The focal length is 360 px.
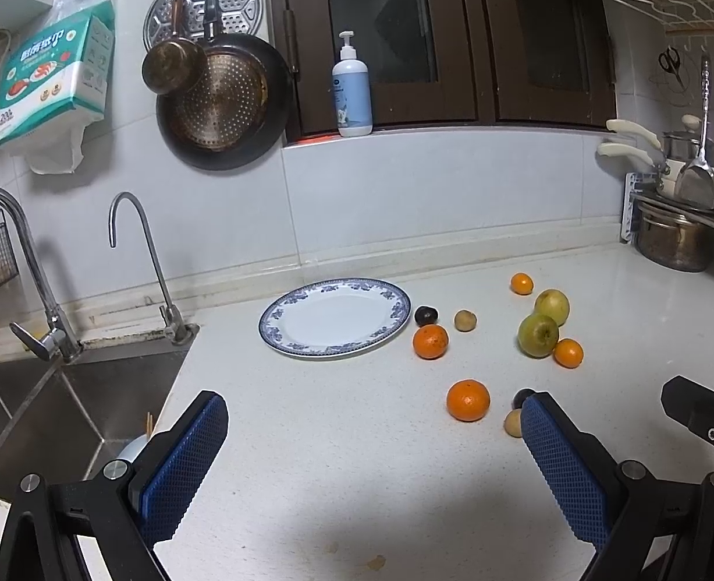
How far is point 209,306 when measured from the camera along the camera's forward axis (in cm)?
62.0

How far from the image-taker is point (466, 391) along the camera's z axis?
0.998 feet

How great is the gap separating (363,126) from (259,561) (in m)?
0.60

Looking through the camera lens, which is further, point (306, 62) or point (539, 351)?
point (306, 62)

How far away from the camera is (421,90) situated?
587 millimetres

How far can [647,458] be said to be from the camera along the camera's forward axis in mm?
212

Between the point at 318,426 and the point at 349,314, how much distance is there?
21.7 cm

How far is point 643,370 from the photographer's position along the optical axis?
1.023 feet

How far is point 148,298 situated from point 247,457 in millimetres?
445

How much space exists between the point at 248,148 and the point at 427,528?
0.54 meters

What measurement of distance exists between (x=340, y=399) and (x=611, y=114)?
0.87m

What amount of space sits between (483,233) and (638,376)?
1.323 ft

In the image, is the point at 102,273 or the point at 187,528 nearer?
the point at 187,528

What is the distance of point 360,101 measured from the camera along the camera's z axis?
0.53m

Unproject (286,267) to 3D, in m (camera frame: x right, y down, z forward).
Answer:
(-0.124, -0.041, 0.621)

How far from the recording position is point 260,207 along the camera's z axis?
1.897 ft

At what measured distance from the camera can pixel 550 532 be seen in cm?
18.7

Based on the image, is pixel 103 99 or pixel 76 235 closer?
pixel 103 99

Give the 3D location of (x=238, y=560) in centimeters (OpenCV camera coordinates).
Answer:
(-9.2, 20.1, 20.1)

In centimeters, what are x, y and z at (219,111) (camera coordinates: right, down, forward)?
(-20.9, -26.9, 46.3)

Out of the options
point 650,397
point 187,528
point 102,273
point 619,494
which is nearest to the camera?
point 619,494

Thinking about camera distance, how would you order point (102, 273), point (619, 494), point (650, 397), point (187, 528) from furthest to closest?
point (102, 273) → point (650, 397) → point (187, 528) → point (619, 494)

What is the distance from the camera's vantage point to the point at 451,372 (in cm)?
38.2
